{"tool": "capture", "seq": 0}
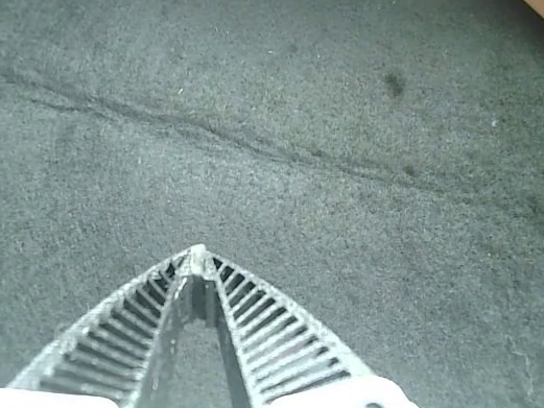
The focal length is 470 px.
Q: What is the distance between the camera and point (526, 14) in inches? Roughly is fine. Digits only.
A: 10
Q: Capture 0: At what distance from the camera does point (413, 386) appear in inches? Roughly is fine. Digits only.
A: 7
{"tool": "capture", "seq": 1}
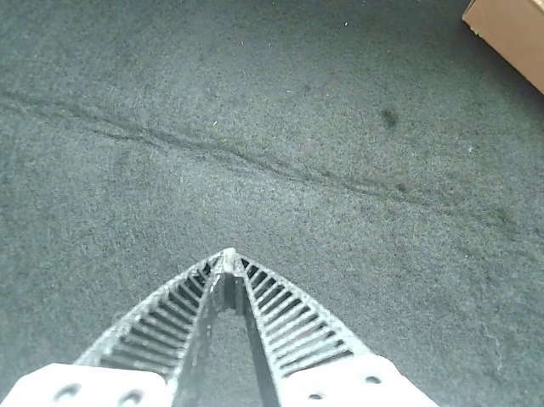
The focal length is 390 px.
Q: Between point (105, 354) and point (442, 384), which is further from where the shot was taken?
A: point (442, 384)
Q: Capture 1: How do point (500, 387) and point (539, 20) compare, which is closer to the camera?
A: point (500, 387)
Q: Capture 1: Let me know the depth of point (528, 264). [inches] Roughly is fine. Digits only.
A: 8
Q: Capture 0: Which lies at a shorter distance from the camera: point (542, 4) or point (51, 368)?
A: point (51, 368)
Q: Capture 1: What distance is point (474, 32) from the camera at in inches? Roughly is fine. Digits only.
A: 10
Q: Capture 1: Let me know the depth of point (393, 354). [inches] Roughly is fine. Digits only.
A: 6
